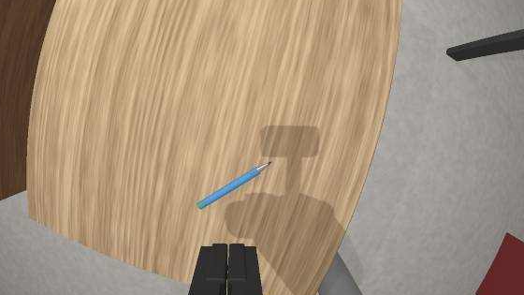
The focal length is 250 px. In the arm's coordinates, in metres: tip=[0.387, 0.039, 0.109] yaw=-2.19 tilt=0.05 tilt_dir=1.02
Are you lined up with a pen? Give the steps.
Pen: pixel (231, 185)
Going straight down, the gripper lands at: (241, 174)
Gap right in the picture ≈ -0.012 m
Gap up in the picture ≈ -0.013 m
Picture right, in the arm's axes = (cos(yaw), sin(yaw)) = (cos(-2.19), sin(-2.19)) = (-0.580, -0.814)
Picture up, in the arm's axes = (-sin(yaw), cos(yaw)) = (0.814, -0.580)
Move = gap right * picture right + gap up * picture up = -0.012 * (-0.580, -0.814) + (-0.013) * (0.814, -0.580) = (-0.004, 0.017) m
New position = tip + move = (0.387, 0.039) + (-0.004, 0.017) = (0.383, 0.056) m
Length of the move = sqrt((-0.004)^2 + 0.017^2) = 0.017 m
Lined up (within 0.02 m)? 0.017 < 0.02, so yes
